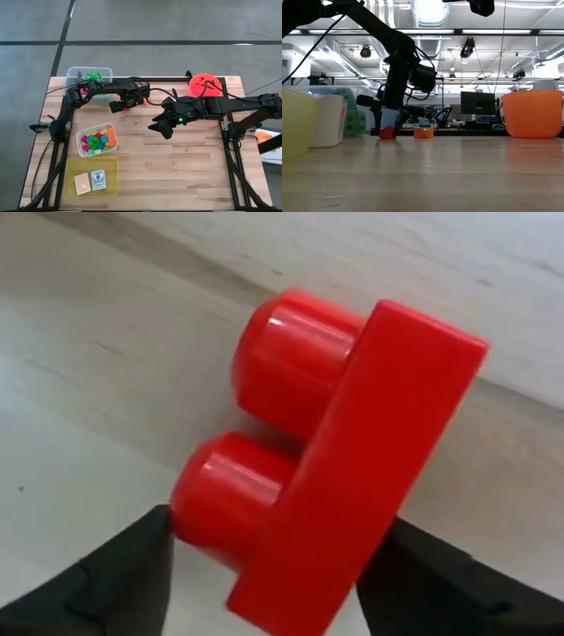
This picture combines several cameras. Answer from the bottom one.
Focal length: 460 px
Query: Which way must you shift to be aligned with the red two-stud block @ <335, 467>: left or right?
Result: right
